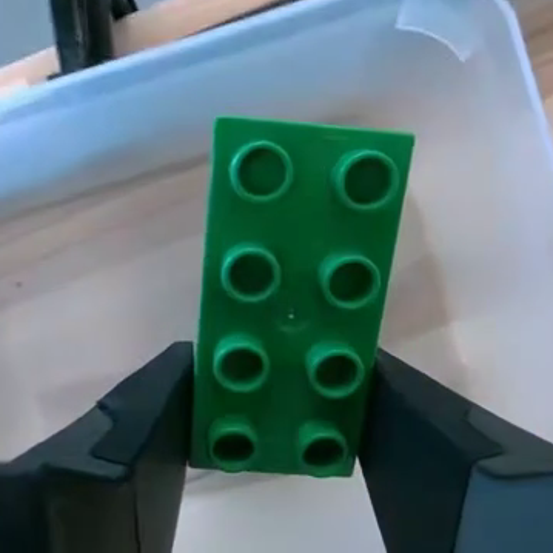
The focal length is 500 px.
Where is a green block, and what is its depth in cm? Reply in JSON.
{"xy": [308, 180], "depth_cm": 8.0}
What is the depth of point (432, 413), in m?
0.072
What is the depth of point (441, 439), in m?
0.066
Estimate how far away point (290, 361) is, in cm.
8.7
